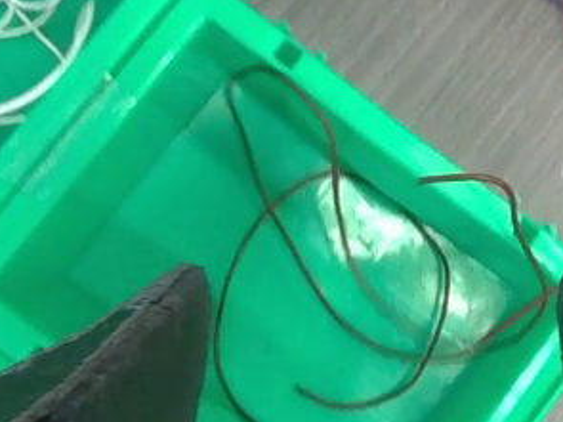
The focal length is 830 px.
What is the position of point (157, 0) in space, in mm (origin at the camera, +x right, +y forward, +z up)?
(-35, 243, 61)

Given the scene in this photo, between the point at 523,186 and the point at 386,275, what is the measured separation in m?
0.07

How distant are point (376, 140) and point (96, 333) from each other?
0.470 feet

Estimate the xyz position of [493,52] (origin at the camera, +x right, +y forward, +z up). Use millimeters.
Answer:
(85, 320, 63)

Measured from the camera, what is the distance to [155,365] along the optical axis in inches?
4.56

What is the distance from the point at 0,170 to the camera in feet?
0.80

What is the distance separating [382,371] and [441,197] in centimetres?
9.8

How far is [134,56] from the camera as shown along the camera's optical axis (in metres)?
0.24

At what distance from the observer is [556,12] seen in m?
0.32

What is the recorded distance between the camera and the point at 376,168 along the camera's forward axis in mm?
280

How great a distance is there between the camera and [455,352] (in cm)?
31.6

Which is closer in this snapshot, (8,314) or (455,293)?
(8,314)

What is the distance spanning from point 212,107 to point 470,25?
0.11m

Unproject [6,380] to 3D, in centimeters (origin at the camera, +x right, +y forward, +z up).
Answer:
(-3.1, 10.0, -1.9)

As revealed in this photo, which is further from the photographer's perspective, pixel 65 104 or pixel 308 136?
pixel 308 136

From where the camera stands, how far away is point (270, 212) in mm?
317

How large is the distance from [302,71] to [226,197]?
88 mm

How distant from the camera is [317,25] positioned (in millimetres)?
322

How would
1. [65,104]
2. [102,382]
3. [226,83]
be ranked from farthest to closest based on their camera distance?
[226,83], [65,104], [102,382]

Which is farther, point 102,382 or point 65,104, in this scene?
point 65,104

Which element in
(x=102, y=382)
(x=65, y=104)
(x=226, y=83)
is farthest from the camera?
(x=226, y=83)

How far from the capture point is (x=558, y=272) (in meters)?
0.24

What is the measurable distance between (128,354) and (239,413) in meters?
0.21
